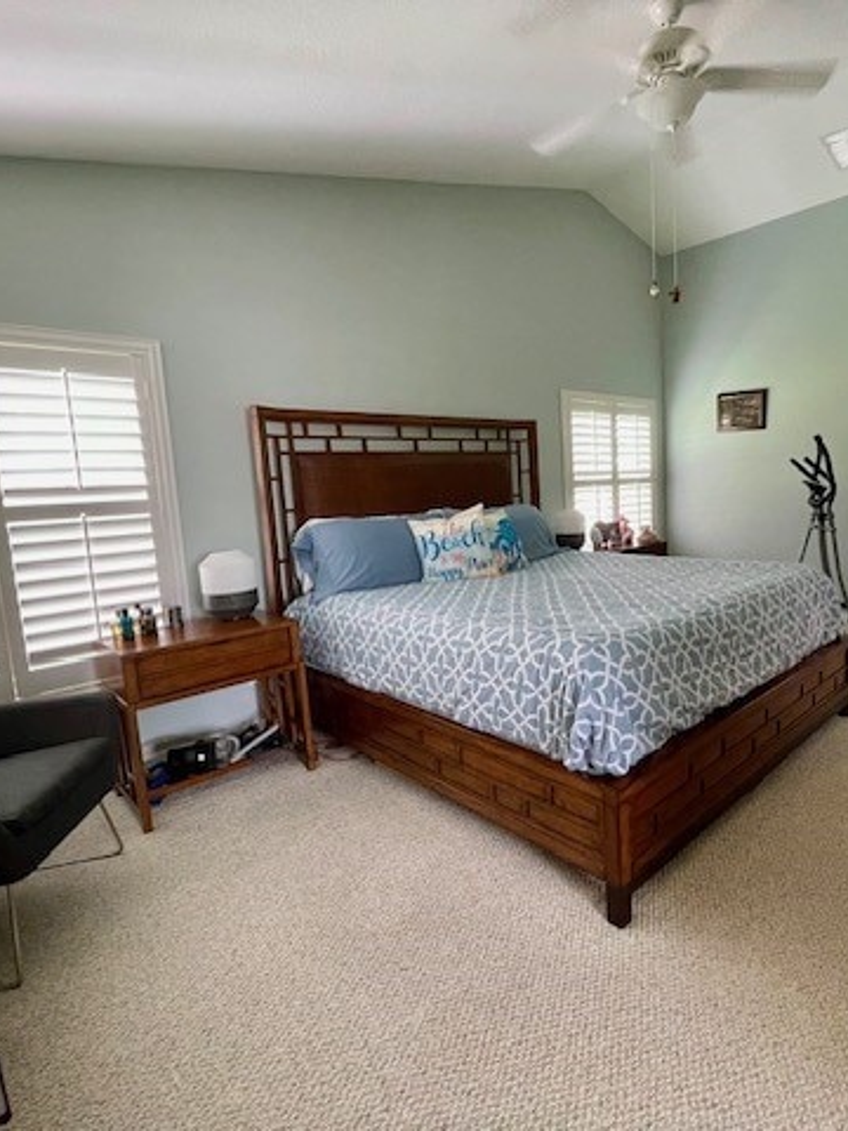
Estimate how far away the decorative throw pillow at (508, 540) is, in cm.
349.4
